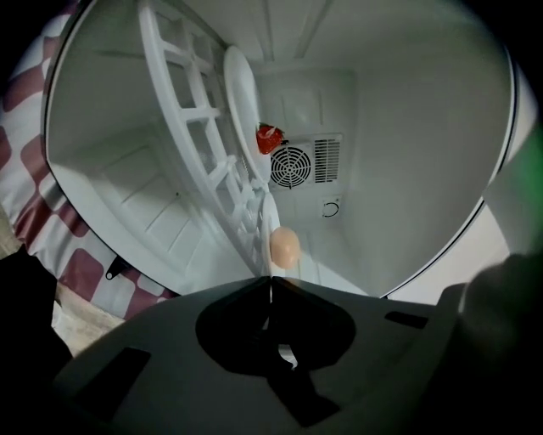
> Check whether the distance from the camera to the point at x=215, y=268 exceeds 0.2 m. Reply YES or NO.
YES
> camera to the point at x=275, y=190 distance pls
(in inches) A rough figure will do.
11 in
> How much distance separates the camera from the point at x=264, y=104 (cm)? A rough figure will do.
16 cm
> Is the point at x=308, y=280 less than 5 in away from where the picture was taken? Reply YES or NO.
NO
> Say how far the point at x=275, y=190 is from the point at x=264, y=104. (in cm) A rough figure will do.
16 cm
